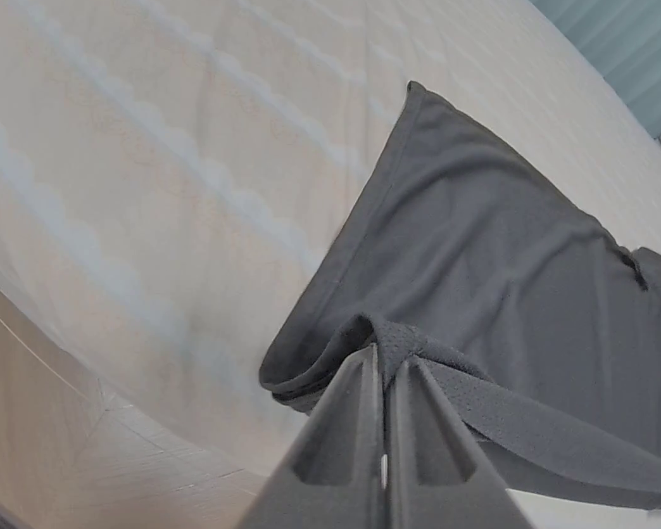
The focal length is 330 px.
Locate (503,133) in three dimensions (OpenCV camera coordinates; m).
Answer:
(0.207, -0.153, 0.339)

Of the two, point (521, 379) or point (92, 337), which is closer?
point (92, 337)

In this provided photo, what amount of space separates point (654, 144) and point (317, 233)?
1.567m

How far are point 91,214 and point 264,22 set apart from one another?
216 mm

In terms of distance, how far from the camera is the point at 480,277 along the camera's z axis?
0.238m

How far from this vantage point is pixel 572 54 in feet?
2.487

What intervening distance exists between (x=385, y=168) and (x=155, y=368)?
0.646 ft

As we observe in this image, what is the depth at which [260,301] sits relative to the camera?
0.592 feet

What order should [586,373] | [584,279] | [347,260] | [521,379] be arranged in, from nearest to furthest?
[347,260] → [521,379] → [586,373] → [584,279]

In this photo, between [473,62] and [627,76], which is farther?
[627,76]

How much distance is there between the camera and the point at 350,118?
0.802 ft

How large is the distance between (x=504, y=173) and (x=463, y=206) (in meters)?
0.087

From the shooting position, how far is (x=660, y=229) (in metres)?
0.524

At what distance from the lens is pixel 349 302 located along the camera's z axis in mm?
193

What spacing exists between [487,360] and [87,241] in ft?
0.832

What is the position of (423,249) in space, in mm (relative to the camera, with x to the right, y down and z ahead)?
(64, -9, 223)

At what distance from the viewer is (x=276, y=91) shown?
0.733ft

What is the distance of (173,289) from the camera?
16.4cm

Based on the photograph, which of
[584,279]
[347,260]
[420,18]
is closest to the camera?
[347,260]

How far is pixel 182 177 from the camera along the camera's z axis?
179mm

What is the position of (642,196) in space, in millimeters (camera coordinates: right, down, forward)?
(709, -119, 538)

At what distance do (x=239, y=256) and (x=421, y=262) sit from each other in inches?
4.62

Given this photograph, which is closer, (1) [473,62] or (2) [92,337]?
(2) [92,337]
